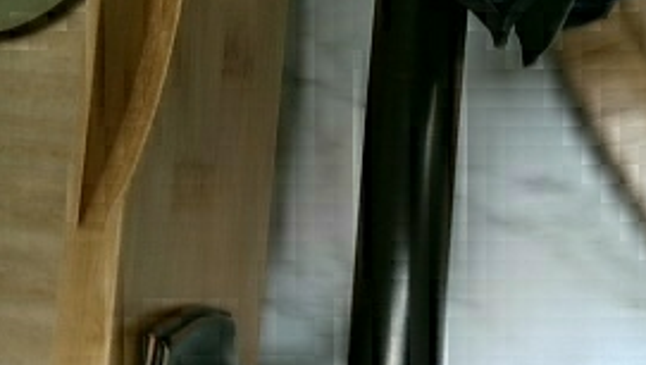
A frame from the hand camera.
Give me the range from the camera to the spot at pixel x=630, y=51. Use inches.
8.6 inches.
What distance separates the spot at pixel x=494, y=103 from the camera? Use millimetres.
240 millimetres.
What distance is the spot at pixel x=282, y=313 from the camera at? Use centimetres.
25.5 centimetres.
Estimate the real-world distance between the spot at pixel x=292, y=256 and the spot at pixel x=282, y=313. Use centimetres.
2.0 centimetres.
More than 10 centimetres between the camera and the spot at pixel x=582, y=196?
Yep.
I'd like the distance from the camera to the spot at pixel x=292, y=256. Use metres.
0.256 metres.
